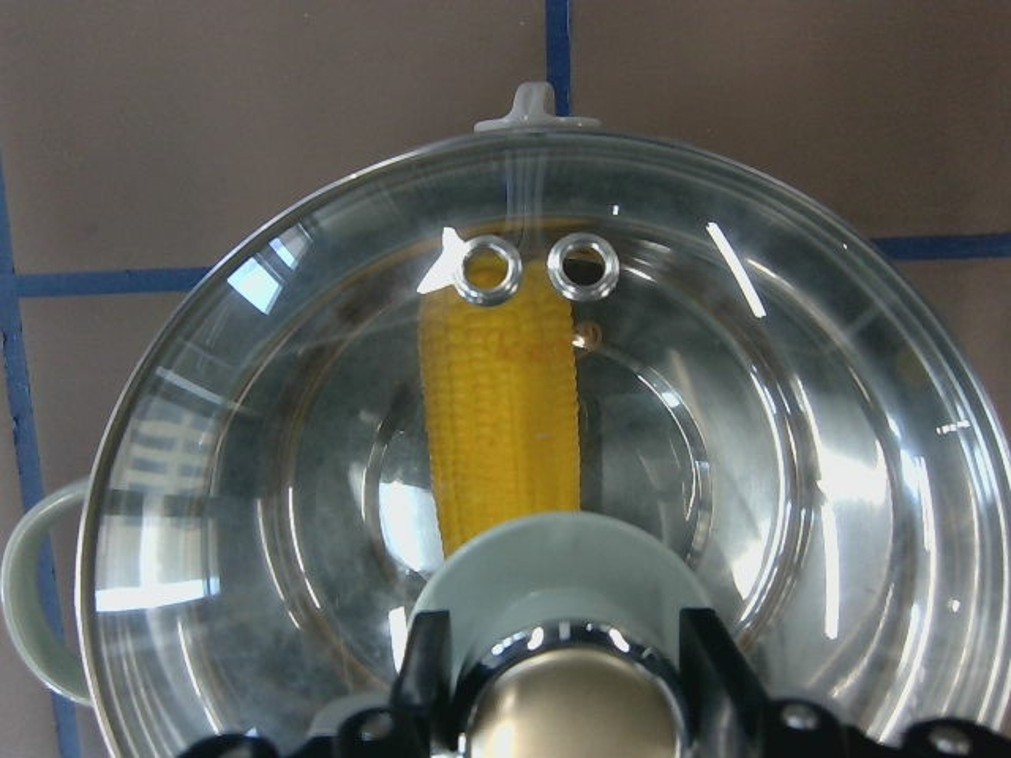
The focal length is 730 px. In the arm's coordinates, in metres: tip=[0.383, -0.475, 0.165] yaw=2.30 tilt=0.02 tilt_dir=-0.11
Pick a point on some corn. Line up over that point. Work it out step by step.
Corn: pixel (499, 362)
Where the gripper would land: (564, 648)
Error right in the picture ≈ -0.015 m
Error up in the picture ≈ 0.058 m
Picture right, in the arm's axes = (cos(yaw), sin(yaw)) = (cos(2.30), sin(2.30)) = (-0.666, 0.746)
Picture up, in the arm's axes = (-sin(yaw), cos(yaw)) = (-0.746, -0.666)
Move = error right × picture right + error up × picture up = -0.015 × (-0.666, 0.746) + 0.058 × (-0.746, -0.666) = (-0.033, -0.050) m
Goal = tip + move = (0.383, -0.475) + (-0.033, -0.050) = (0.350, -0.525) m
Length of the move = √((-0.033)² + (-0.050)²) = 0.060 m
Lined up before moving (within 0.02 m)? 0.060 ≥ 0.02, so no
